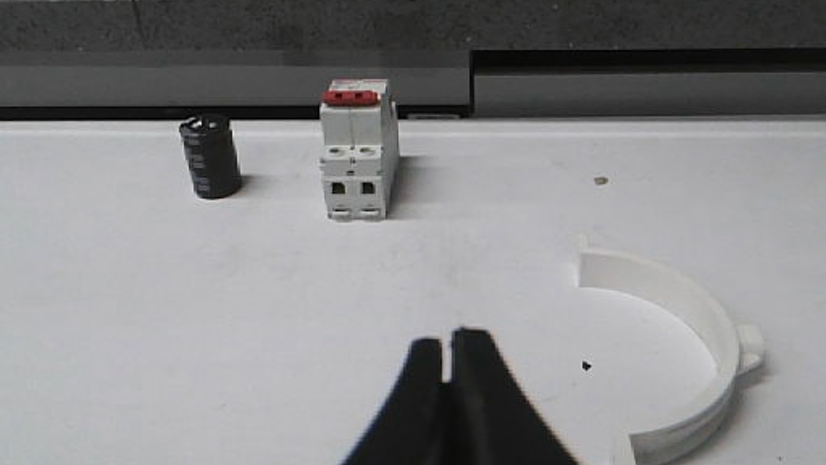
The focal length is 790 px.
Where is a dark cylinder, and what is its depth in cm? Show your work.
Pixel: (205, 133)
Edge pixels: (201, 114), (220, 198)
Size in pixels = √((220 - 201)² + (198 - 114)²) = 86 px
Actual size ≈ 5.3 cm
Distance = focal length × actual size / size in pixels = 790 × 5.3 / 86 = 48.7 cm
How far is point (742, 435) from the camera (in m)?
0.32
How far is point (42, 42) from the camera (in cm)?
56.2
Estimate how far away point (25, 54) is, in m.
0.58
